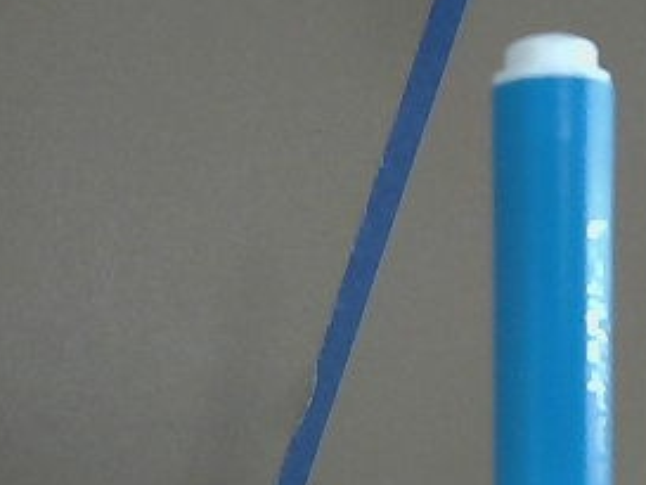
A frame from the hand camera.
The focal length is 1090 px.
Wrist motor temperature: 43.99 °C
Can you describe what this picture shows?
A bright blue marker-like object with a white end stands out against a plain grey-brown background crossed by a slanted darker blue strip.
If I drew a straight line from the point at (375, 81) to the blue pen at (554, 445), how long would it be? (in mm)
227 millimeters.
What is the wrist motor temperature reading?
The wrist motor temperature is 43.99 °C.
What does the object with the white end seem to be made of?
Probably plastic
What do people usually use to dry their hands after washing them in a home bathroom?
A hand towel
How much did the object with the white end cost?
I can't tell its price from the photo.
